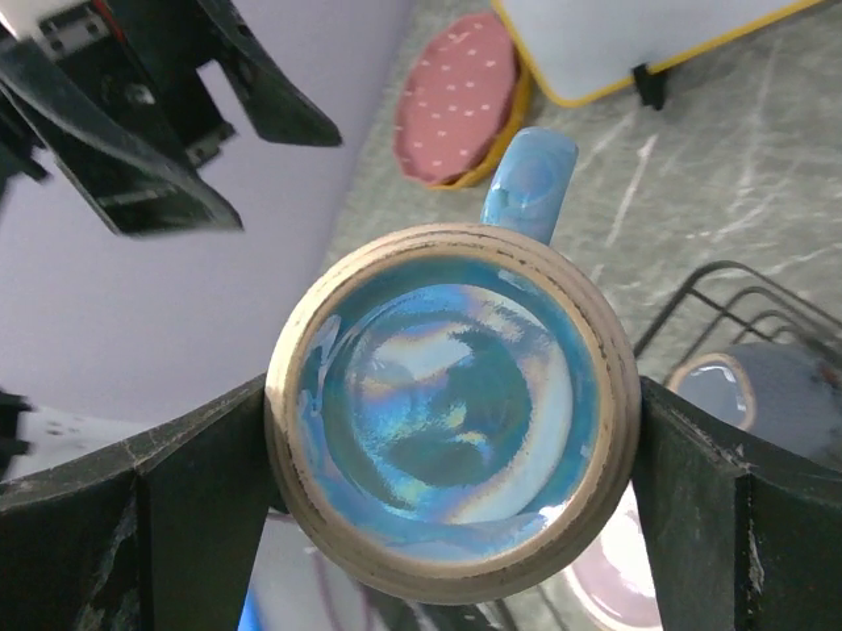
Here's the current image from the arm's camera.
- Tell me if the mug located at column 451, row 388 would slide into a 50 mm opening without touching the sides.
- Nope
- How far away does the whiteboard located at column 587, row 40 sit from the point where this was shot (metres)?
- Approximately 0.460 m.
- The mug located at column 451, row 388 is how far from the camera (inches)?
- The depth is 4.9 in.
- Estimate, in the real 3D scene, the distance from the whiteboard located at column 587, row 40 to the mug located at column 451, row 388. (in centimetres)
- I get 42.1 cm.
